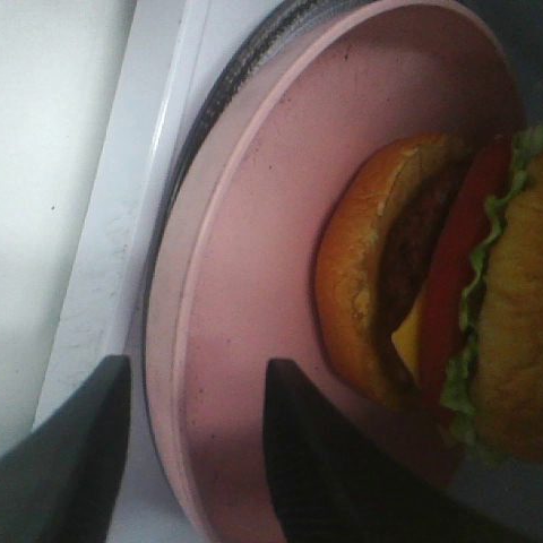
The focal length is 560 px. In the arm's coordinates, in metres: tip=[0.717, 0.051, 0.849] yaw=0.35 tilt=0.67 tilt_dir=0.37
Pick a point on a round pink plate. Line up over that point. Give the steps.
Round pink plate: pixel (273, 204)
Where the gripper would land: (169, 370)
Offset right in the picture ≈ 0.061 m
Offset up in the picture ≈ 0.024 m
Picture right, in the arm's axes = (cos(yaw), sin(yaw)) = (cos(0.35), sin(0.35)) = (0.939, 0.343)
Picture up, in the arm's axes = (-sin(yaw), cos(yaw)) = (-0.343, 0.939)
Move = offset right × picture right + offset up × picture up = 0.061 × (0.939, 0.343) + 0.024 × (-0.343, 0.939) = (0.049, 0.043) m
Goal = tip + move = (0.717, 0.051) + (0.049, 0.043) = (0.766, 0.094) m
Distance to move = √(0.049² + 0.043²) = 0.065 m
Lined up to begin with (within 0.02 m)? 0.065 ≥ 0.02, so no
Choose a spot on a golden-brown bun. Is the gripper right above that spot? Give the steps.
Golden-brown bun: pixel (527, 311)
Where the gripper would land: (169, 370)
Offset right in the picture ≈ 0.072 m
Offset up in the picture ≈ 0.012 m
Picture right, in the arm's axes = (cos(yaw), sin(yaw)) = (cos(0.35), sin(0.35)) = (0.939, 0.343)
Picture up, in the arm's axes = (-sin(yaw), cos(yaw)) = (-0.343, 0.939)
Move = offset right × picture right + offset up × picture up = 0.072 × (0.939, 0.343) + 0.012 × (-0.343, 0.939) = (0.063, 0.036) m
Goal = tip + move = (0.717, 0.051) + (0.063, 0.036) = (0.780, 0.087) m
Distance to move = √(0.063² + 0.036²) = 0.073 m
Lined up (within 0.02 m)? 0.073 ≥ 0.02, so no
